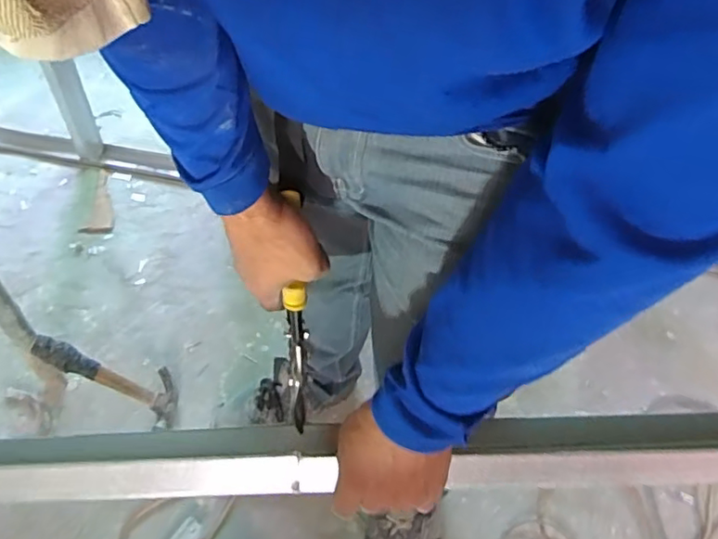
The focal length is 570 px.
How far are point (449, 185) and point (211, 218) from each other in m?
1.033

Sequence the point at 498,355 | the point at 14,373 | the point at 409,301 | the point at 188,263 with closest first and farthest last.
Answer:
the point at 498,355
the point at 409,301
the point at 14,373
the point at 188,263

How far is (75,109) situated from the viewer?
4.630 feet

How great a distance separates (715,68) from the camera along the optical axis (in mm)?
185

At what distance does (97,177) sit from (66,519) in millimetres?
848

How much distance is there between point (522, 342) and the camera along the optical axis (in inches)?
12.92

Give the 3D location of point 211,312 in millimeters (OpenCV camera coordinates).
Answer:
(-318, 91, 1224)

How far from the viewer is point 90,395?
3.606ft

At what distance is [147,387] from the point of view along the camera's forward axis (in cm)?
111.9

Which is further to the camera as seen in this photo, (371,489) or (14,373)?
(14,373)

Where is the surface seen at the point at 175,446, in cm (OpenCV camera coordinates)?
(-17.7, 17.1, 54.8)

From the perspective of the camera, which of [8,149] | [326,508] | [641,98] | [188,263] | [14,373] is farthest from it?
[8,149]

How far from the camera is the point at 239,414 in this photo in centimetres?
104.5

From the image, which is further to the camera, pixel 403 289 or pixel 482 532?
pixel 482 532

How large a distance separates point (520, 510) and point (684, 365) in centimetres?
49.1

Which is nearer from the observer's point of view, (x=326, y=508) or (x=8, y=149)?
(x=326, y=508)

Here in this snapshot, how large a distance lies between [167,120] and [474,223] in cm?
22.2

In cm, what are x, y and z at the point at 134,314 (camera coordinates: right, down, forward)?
(-48.8, 9.8, 122.1)

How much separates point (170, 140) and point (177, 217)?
3.378ft

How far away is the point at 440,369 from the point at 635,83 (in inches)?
9.12

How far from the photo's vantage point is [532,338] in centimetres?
32.3

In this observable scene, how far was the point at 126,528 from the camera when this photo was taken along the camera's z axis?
3.161ft

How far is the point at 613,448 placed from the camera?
19.82 inches
